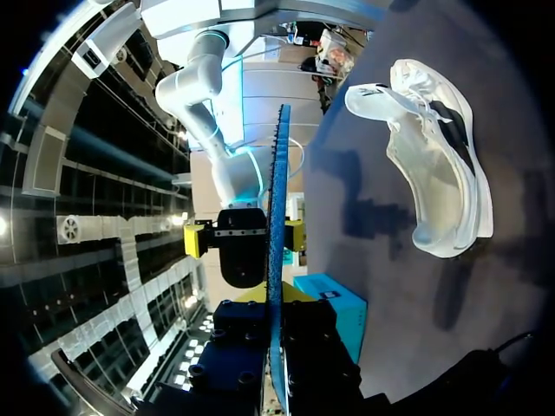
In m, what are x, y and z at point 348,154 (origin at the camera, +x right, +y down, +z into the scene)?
(0.215, -0.172, 0.499)

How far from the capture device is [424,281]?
21.8cm

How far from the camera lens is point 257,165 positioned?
39.8cm

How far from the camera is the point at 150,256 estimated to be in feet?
14.73

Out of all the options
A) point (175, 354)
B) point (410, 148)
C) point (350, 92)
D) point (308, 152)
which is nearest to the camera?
point (350, 92)

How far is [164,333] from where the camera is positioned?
419.6 cm

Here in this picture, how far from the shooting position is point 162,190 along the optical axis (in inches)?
209.47

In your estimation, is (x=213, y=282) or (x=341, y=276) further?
(x=213, y=282)

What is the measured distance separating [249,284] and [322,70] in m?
2.60

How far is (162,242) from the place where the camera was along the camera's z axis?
517.6 centimetres

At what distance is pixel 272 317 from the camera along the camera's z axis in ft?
0.28

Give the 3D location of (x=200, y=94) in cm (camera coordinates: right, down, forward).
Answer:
(-19.2, -30.3, 37.0)

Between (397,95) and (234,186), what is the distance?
0.34 meters

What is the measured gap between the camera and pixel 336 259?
0.61 meters

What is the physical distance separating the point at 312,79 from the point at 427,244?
9.933ft

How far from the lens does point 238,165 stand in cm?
38.9

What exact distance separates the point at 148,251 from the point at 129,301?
1.68m

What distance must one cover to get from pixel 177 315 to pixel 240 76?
7.12 meters

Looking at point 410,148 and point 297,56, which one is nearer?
point 410,148

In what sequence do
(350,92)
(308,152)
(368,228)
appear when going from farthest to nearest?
(308,152) → (368,228) → (350,92)

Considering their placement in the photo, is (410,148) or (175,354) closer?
(410,148)

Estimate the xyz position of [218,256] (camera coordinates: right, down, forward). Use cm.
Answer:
(-81.3, 61.5, 244.4)

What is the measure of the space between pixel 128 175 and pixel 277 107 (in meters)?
4.31
